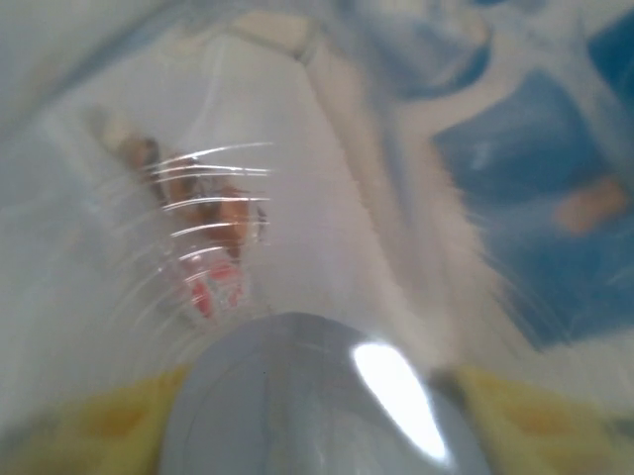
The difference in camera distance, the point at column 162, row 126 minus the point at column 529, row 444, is 34.9 centimeters.
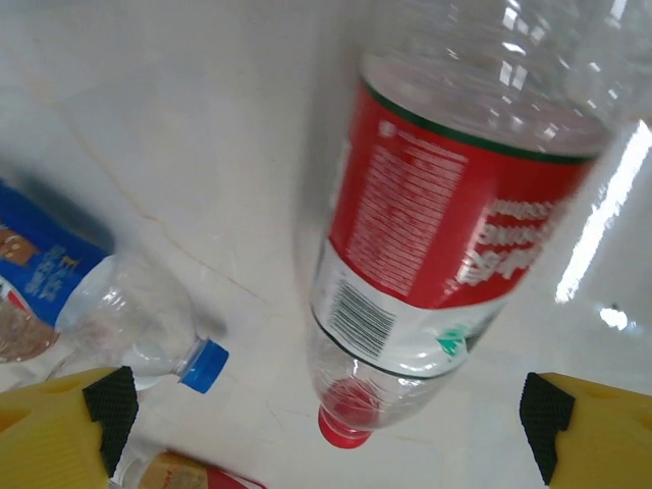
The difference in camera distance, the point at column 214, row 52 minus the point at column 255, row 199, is -3.9 centimeters.
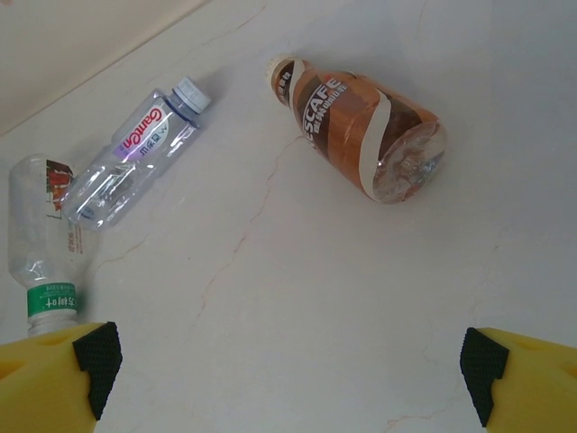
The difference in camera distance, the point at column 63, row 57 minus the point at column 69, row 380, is 43.7 centimeters.
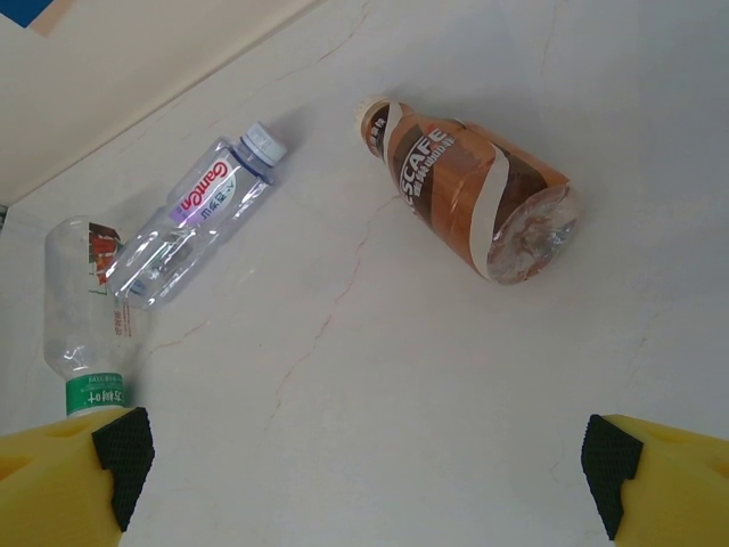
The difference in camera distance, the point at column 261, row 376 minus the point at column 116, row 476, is 23.2 centimeters.
